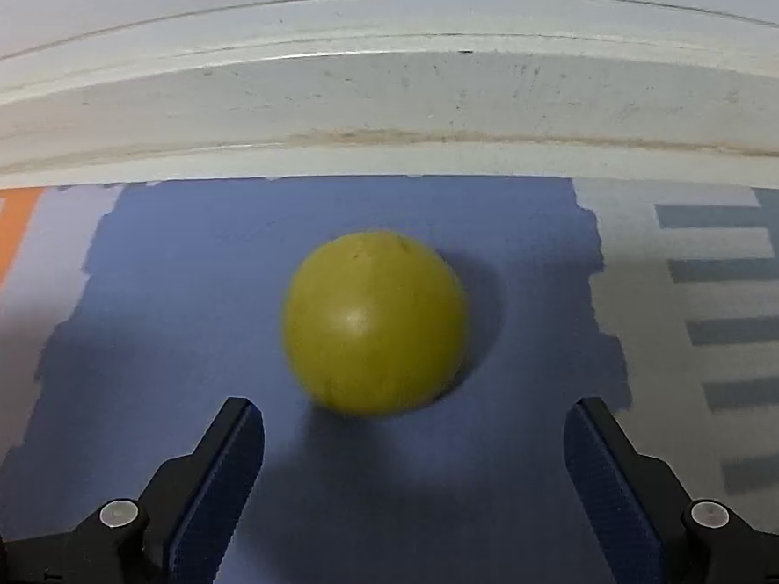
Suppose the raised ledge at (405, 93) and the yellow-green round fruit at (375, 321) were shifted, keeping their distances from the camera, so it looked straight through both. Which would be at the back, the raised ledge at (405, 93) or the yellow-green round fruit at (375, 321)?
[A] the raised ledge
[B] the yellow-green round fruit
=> A
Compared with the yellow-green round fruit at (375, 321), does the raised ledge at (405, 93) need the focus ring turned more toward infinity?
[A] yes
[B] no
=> A
